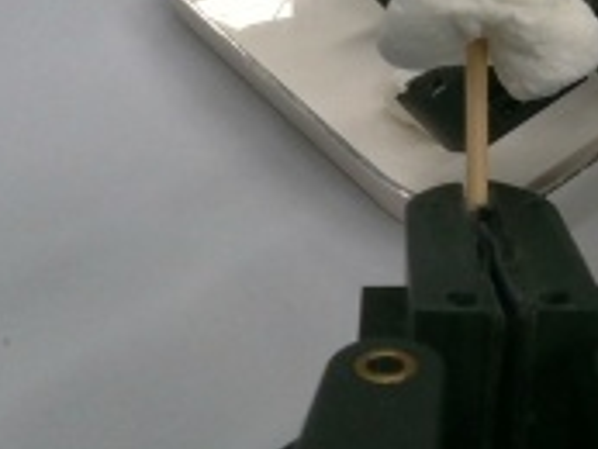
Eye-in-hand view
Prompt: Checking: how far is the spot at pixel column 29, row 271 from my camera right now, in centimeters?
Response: 17.7 centimeters

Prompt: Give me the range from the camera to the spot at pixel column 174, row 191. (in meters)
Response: 0.194 meters

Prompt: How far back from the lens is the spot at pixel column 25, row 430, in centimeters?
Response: 15.4 centimeters

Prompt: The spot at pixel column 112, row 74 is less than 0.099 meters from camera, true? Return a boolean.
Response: False

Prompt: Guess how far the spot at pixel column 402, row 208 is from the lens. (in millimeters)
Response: 182 millimeters

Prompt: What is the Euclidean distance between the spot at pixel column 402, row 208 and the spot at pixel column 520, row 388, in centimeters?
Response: 10.8 centimeters

